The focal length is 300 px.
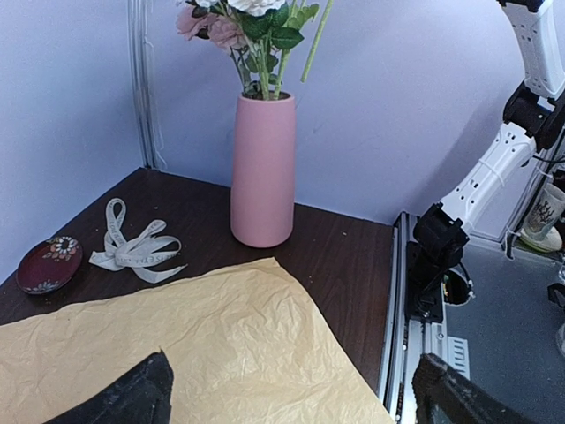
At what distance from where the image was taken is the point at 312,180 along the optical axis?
2.364 feet

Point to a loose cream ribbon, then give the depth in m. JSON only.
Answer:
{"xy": [131, 252], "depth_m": 0.492}

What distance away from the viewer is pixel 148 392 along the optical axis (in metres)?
0.076

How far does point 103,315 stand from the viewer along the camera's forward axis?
0.391m

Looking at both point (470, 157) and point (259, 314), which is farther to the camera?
point (470, 157)

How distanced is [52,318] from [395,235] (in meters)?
0.693

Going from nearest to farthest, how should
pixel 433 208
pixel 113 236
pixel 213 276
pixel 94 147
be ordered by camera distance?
pixel 433 208 < pixel 213 276 < pixel 113 236 < pixel 94 147

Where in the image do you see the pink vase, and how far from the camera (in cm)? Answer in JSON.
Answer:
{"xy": [262, 168], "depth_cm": 45.7}

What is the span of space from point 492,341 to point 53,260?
0.833m

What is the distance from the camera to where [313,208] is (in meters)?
0.679

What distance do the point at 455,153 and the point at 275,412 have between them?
1.990ft

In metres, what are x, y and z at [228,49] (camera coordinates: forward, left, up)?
(0.364, 0.087, 0.241)

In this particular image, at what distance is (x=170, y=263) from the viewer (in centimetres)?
50.4

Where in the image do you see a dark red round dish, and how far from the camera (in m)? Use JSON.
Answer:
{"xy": [48, 264], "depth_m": 0.447}

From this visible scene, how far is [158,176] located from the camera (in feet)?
2.448

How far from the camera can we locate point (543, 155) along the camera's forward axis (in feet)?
1.570

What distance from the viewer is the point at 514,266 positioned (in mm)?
560

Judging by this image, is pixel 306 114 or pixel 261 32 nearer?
pixel 261 32

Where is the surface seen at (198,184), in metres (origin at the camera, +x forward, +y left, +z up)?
(0.726, 0.234, 0.093)

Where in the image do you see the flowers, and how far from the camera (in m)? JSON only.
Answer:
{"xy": [252, 22], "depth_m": 0.289}

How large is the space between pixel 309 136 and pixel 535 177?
21.35 inches
